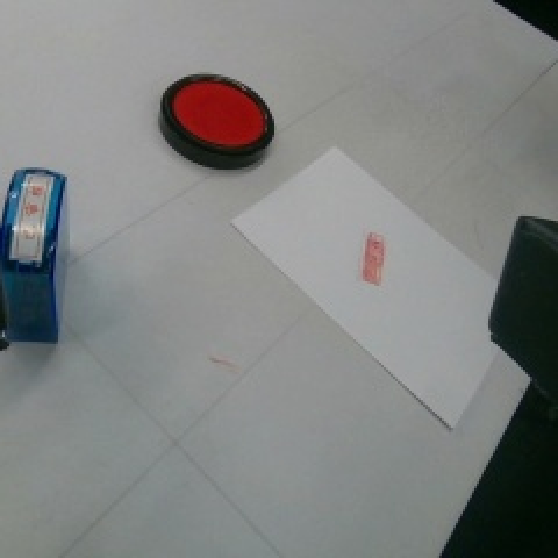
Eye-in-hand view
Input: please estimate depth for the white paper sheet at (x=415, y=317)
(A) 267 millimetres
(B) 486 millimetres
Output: (A) 267 millimetres
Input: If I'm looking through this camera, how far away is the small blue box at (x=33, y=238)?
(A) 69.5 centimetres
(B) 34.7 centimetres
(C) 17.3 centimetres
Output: (C) 17.3 centimetres
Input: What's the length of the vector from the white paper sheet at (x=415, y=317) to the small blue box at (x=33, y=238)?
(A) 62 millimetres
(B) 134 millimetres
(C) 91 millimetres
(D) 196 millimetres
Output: (D) 196 millimetres
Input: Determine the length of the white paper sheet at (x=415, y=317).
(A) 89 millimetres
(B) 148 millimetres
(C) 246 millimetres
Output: (B) 148 millimetres
